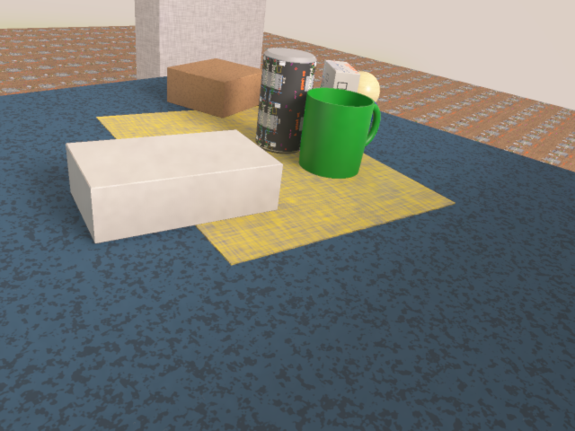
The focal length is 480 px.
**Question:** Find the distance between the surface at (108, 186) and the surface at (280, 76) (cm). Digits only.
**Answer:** 27.6

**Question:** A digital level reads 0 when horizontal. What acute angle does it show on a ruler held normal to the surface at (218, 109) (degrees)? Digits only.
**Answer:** 0

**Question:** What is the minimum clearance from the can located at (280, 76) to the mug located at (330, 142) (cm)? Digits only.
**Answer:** 0.9

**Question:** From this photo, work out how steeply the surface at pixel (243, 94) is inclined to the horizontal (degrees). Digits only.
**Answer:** 90

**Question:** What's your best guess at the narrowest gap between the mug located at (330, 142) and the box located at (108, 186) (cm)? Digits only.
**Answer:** 8.5

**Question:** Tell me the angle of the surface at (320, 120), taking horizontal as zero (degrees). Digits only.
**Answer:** 90

